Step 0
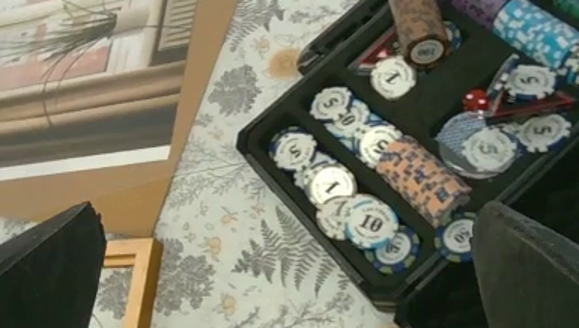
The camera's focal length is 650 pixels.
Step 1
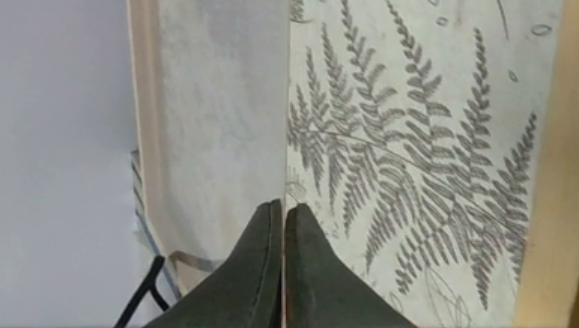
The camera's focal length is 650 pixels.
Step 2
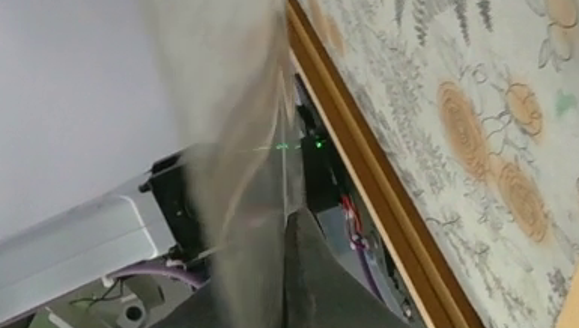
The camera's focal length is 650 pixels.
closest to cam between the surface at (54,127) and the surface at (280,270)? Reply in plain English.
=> From the camera's viewpoint, the closer of the surface at (54,127) and the surface at (280,270) is the surface at (280,270).
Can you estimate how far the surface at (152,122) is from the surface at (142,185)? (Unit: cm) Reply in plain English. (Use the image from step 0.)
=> A straight line from the surface at (142,185) to the surface at (152,122) would be 7 cm long.
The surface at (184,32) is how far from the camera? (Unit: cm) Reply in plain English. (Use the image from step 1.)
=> The surface at (184,32) sits 43 cm from the camera.
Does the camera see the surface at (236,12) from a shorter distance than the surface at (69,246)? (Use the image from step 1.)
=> Yes.
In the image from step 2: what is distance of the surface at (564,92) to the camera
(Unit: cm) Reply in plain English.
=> The camera is separated from the surface at (564,92) by 16 cm.
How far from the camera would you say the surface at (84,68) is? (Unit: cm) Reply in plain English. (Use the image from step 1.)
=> The scene depth at the surface at (84,68) is 64 cm.
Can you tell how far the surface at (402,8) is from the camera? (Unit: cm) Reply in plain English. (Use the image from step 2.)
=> Seen from the camera, the surface at (402,8) lies at a depth of 26 cm.
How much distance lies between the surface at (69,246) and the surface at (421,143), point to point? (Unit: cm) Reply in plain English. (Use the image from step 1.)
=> The surface at (69,246) and the surface at (421,143) sit about 60 cm from each other.
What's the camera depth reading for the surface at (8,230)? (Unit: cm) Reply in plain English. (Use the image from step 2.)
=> The depth of the surface at (8,230) is 87 cm.
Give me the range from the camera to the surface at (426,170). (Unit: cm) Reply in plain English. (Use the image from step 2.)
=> The scene depth at the surface at (426,170) is 31 cm.
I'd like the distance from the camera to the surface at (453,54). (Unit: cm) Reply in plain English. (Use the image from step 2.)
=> The surface at (453,54) has a depth from the camera of 23 cm.
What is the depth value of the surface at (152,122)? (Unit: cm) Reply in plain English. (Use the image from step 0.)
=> Relative to the camera, the surface at (152,122) sits at a depth of 69 cm.
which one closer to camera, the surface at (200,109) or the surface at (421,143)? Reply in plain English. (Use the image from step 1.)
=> Between the surface at (421,143) and the surface at (200,109), the nearer to the camera turns out to be the surface at (421,143).
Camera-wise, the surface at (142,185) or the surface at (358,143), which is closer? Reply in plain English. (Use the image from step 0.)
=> Measured from the camera, the closer of the surface at (142,185) and the surface at (358,143) is the surface at (358,143).
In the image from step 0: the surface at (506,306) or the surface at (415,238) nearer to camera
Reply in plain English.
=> Between the surface at (415,238) and the surface at (506,306), the nearer to the camera turns out to be the surface at (506,306).
